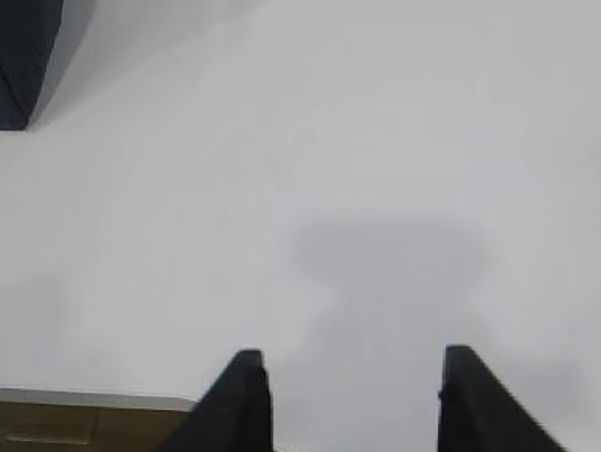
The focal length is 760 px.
Of point <72, 75> and point <547, 438>, the one sitting further away is point <72, 75>.
Measured from the camera, point <378, 340> is 0.377 meters away.
From the viewpoint of this photo, point <179, 266> is 0.407 meters away.
The segment joining point <545, 261> and point <72, 75> has a length of 0.307 meters.
The depth of point <508, 244> is 0.407 meters.
Point <545, 261> appears at a camera distance of 0.400 meters.
